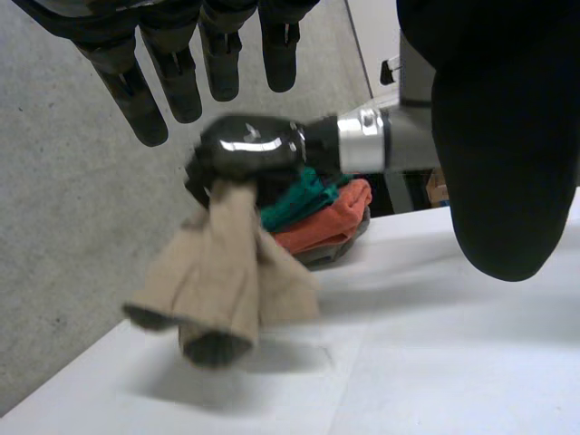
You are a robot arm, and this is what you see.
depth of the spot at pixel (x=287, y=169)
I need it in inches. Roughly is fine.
Approximately 14 in.
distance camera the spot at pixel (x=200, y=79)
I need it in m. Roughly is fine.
Somewhere near 1.06 m.
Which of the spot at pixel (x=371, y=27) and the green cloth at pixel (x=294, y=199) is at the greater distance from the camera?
It's the spot at pixel (x=371, y=27).
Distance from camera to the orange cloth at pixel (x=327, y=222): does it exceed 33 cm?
yes
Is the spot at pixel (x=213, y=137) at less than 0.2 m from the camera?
no
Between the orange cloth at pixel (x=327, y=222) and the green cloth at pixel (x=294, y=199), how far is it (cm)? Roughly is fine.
Best guess: 7 cm.
